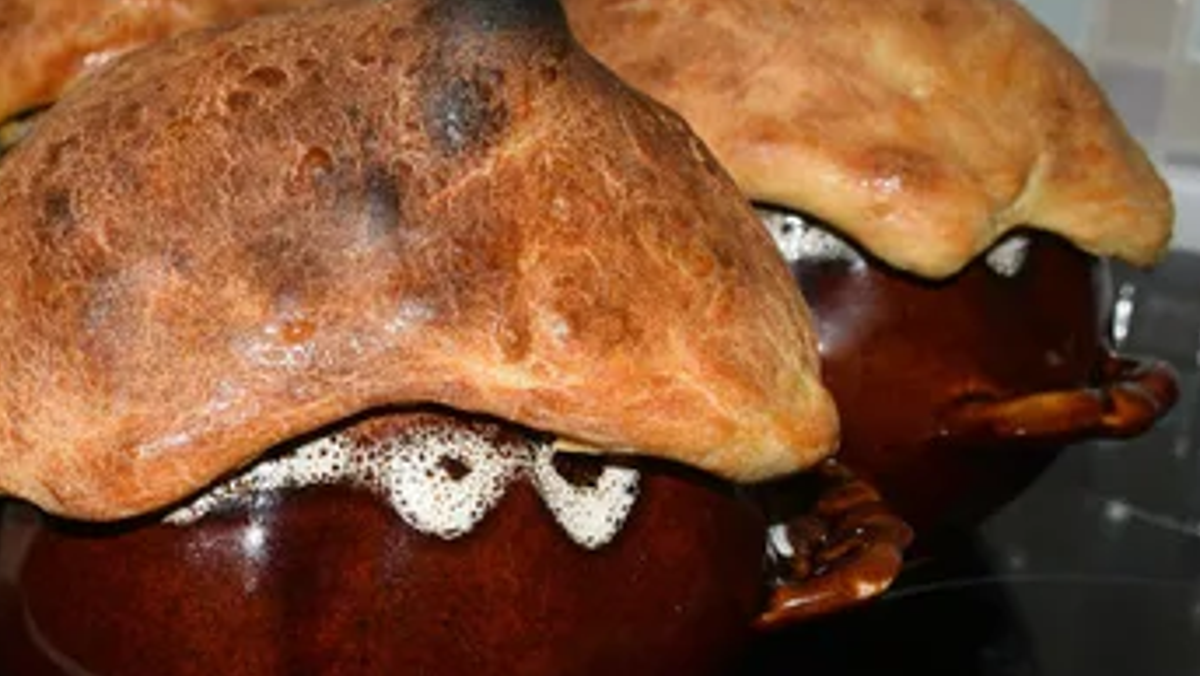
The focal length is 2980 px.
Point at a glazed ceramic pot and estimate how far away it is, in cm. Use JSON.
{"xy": [372, 646], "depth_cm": 43.3}
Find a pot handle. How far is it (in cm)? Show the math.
Pixel: (1072, 408)
Edges: (939, 432), (1177, 390)
Apparent span = sqrt((1177 - 939)**2 + (432 - 390)**2) = 242 px
Real span ~ 4.3 cm
Depth = focal length * real span / apparent span = 2980 * 4.3 / 242 = 53.0 cm
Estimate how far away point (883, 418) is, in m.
0.533
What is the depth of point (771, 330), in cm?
43.7
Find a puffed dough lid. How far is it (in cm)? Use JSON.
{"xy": [344, 264], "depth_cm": 41.8}
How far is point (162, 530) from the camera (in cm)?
43.5
